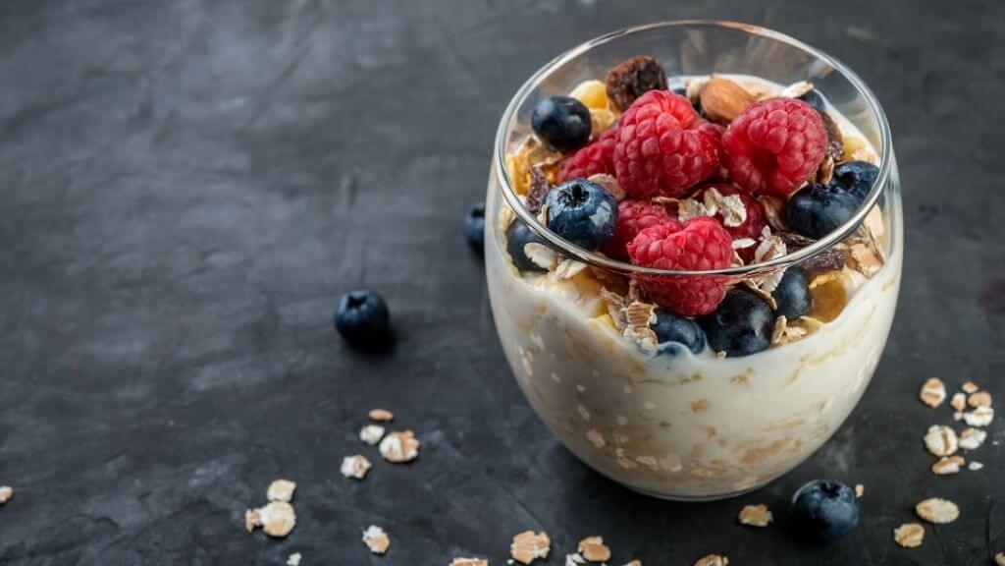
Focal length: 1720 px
Q1. Compute the depth of the glass cup at [707, 388] in camera coordinates. Answer in a sentence.
A1. The distance from the camera to the glass cup at [707, 388] is 36.2 centimetres.

Q2. Is the gap between the camera and the red raspberry at [664, 146] smaller than 20 centimetres? (Y/N)
A2. N

Q3. distance the fruit parfait at [694, 252] and the red raspberry at [664, 146]
Answer in a sentence.
A3. The distance separating the fruit parfait at [694, 252] and the red raspberry at [664, 146] is roughly 2.7 centimetres.

Q4. What's the distance to the spot at pixel [652, 437] from the camera position? Answer in a sentence.
A4. Along the camera's viewing axis, the spot at pixel [652, 437] is 38.1 centimetres out.

Q5. Estimate the distance between the camera and the glass rim at [730, 270]. Answer in a sentence.
A5. Measured from the camera, the glass rim at [730, 270] is 34.1 centimetres away.

